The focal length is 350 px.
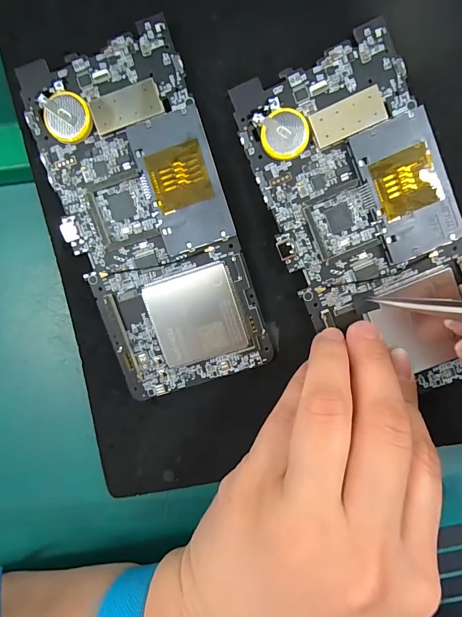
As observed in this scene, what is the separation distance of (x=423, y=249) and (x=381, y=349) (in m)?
0.048

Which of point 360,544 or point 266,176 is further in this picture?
point 266,176

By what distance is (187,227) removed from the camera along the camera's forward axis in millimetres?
154

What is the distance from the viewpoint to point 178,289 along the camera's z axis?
0.528 feet

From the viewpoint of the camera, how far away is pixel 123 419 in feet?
0.581

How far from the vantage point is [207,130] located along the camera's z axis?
152 millimetres

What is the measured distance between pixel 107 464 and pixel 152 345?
6.7 centimetres

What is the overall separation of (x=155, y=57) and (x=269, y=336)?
0.132 m

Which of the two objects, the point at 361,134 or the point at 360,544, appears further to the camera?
the point at 361,134

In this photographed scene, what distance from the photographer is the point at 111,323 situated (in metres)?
0.165

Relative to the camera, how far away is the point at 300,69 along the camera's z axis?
0.476ft

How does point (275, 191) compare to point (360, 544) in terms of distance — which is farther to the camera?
point (275, 191)

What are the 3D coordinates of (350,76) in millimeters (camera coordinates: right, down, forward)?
(50, -96, 145)

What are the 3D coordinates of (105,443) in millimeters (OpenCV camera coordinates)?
(-64, 69, 177)

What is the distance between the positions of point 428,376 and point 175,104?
6.56 inches

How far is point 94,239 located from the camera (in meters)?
0.160

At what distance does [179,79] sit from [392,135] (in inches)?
3.66

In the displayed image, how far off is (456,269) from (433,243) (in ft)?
0.056

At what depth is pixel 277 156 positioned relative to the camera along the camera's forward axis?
0.150m

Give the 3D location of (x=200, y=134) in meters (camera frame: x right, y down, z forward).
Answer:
(-0.013, -0.074, 0.149)

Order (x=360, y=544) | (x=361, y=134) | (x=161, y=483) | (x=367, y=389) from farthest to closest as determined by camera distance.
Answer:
1. (x=161, y=483)
2. (x=361, y=134)
3. (x=367, y=389)
4. (x=360, y=544)

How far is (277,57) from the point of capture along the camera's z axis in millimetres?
148

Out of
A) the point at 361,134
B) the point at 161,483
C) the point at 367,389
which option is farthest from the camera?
the point at 161,483
